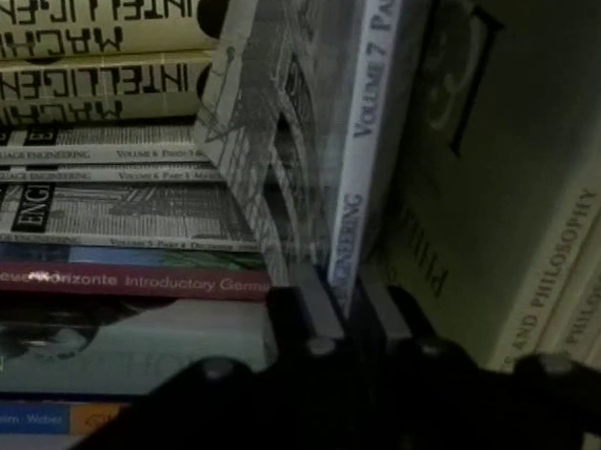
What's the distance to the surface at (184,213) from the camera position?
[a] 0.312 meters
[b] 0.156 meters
a
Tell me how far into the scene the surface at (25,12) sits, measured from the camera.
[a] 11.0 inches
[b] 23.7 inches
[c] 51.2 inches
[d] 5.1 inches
a
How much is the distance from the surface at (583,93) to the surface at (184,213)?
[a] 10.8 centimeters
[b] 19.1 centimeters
b
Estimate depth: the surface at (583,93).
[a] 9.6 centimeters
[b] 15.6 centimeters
b
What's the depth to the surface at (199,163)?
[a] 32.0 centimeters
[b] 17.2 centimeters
a
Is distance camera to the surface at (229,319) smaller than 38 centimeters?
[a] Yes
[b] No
a
